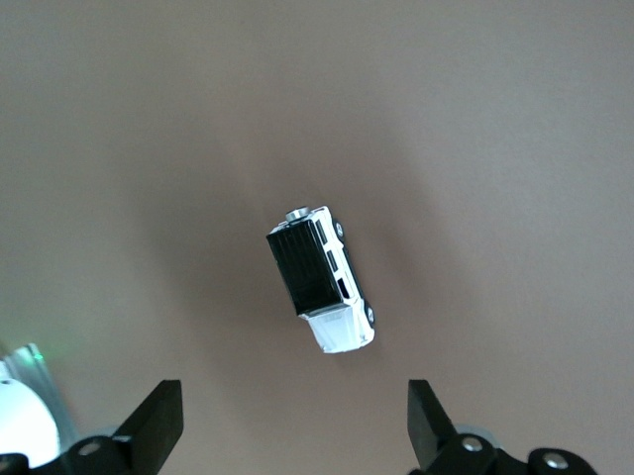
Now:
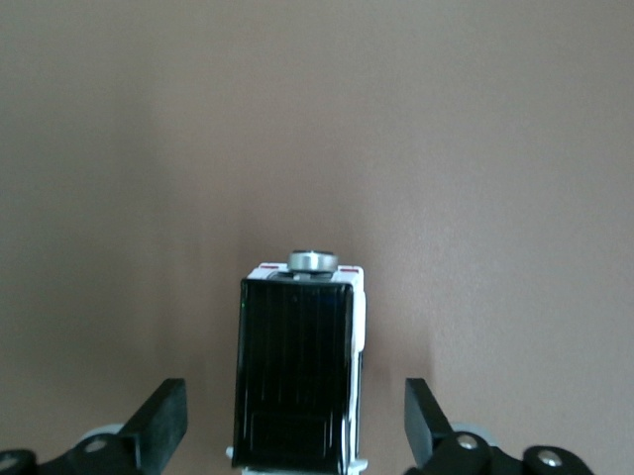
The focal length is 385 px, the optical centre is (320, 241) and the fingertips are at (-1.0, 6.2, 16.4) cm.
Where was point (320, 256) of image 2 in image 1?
[299, 210]
